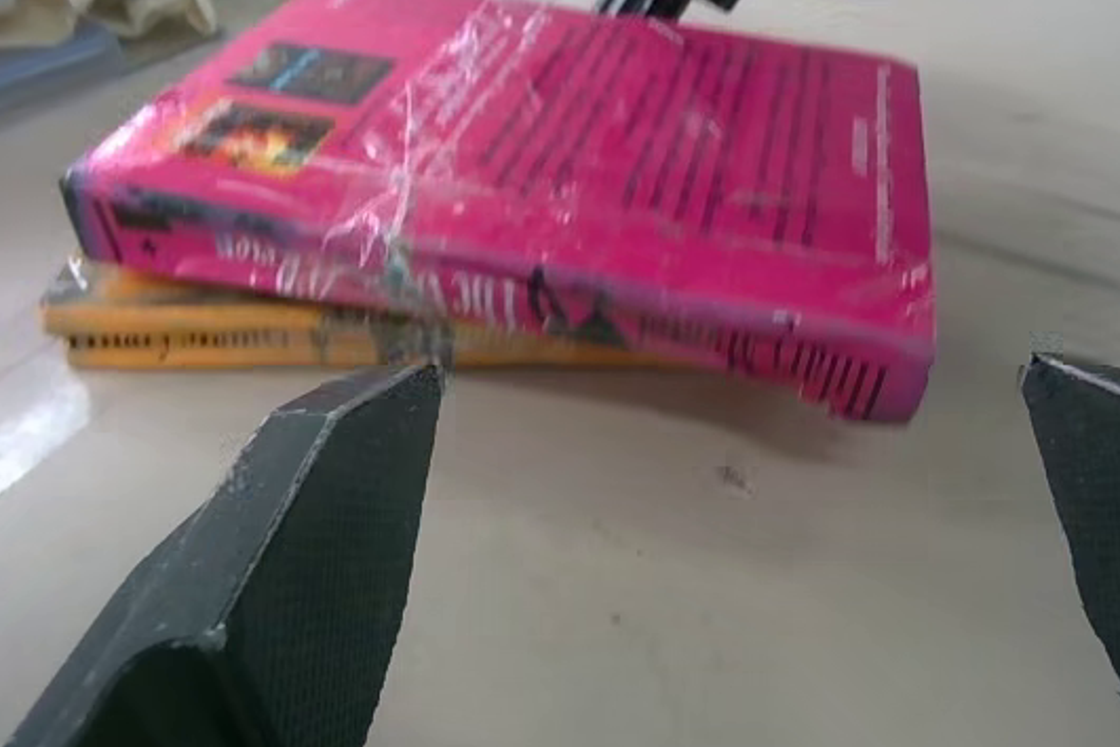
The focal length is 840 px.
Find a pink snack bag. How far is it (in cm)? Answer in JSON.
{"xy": [684, 193], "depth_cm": 20.1}
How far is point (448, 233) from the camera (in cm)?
18.0
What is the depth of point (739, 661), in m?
0.157
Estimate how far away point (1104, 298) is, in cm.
26.5
